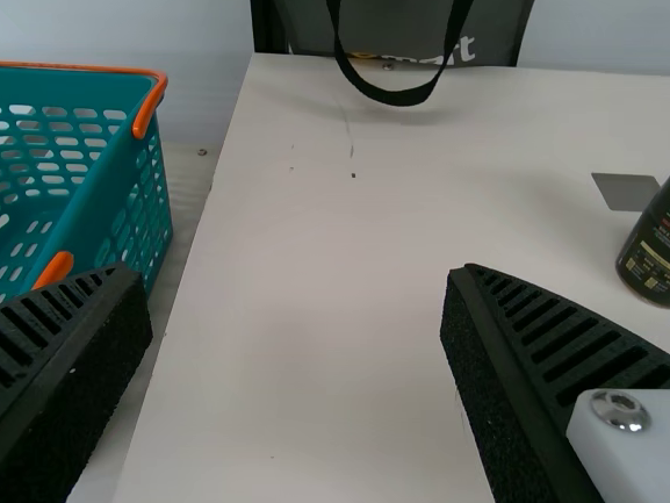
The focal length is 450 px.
**Question:** Estimate how far from the lens point <157, 459> is. (Unit: mm)
**Answer:** 257

**Question:** Estimate the camera's range to point <461, 50>. (Unit: mm)
**Answer:** 518

**Question:** Can you tell if point <302, 14> is more than 330 millimetres away from the camera? (Y/N)
**Answer:** Y

**Question:** What's the camera depth reading for point <416, 49>, in mm?
**Answer:** 500

**Question:** From the camera's point of view, which is nearer: point <37, 356> or point <514, 246>?
**Answer:** point <37, 356>

**Question:** Tell me the distance between point <473, 469> and point <416, 49>. (Unit: mm)
**Answer:** 424

